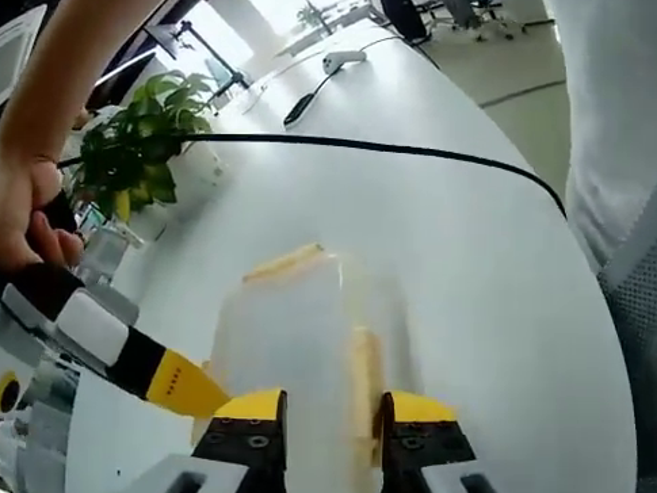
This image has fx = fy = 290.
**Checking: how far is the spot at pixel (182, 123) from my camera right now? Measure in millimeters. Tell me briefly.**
Roughly 487 millimetres.

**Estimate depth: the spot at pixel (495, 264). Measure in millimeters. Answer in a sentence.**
I'd estimate 175 millimetres.

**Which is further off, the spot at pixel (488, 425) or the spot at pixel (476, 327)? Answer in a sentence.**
The spot at pixel (476, 327) lies farther out.

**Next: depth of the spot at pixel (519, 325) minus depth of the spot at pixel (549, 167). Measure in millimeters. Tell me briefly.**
Approximately -916 millimetres.

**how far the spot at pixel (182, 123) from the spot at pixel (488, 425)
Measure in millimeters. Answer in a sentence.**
The distance is about 637 millimetres.

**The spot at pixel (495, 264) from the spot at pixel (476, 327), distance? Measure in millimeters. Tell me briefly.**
47 millimetres or so.

